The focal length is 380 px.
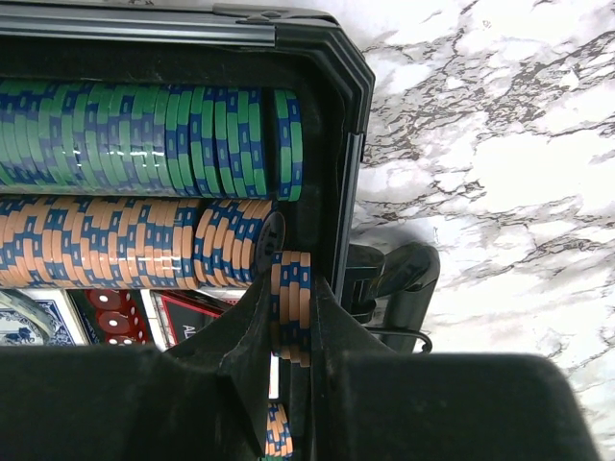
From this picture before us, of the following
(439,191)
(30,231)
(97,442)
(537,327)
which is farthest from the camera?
(537,327)

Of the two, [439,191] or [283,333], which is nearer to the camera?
[283,333]

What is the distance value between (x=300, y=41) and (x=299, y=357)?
0.319 feet

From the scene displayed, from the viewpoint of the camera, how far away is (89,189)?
0.126 meters

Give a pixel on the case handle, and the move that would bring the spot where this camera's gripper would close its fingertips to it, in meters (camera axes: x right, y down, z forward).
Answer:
(404,282), offset (0.050, 0.003, 0.026)

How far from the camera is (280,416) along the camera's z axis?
23.3cm

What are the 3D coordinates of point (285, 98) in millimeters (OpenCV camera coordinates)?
(-8, -42, 117)

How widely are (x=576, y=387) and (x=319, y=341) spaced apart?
1.018 ft

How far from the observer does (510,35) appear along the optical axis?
0.143 m

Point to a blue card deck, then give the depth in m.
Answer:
(24, 318), 0.175 m

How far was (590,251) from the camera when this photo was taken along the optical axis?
0.209 m

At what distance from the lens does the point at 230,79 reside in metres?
0.114

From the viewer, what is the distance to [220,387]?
0.171 feet

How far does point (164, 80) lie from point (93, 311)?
134 millimetres

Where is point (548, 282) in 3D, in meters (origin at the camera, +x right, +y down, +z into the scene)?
(0.142, 0.029, 0.223)

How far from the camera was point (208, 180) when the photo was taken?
121 millimetres

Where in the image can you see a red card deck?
(184, 311)

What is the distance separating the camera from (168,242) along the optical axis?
0.458ft

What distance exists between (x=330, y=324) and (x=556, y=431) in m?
0.065

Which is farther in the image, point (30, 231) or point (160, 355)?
point (30, 231)
